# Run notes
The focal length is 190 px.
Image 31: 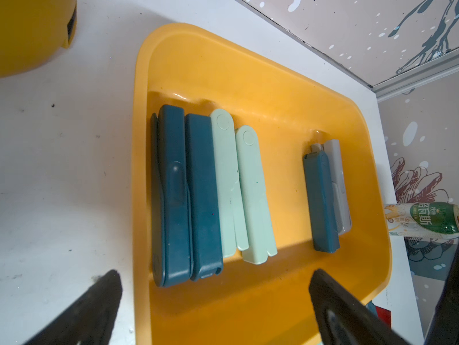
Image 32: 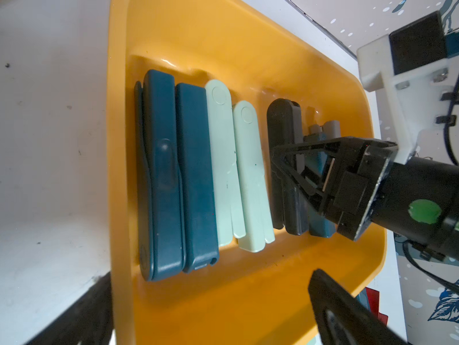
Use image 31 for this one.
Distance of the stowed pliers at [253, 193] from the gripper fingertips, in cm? 12.6 cm
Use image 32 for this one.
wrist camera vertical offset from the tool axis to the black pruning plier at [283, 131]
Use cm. up by 2.3 cm
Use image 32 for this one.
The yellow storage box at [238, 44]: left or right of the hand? right
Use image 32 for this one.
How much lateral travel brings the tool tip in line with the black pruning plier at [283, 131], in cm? right by 7.9 cm
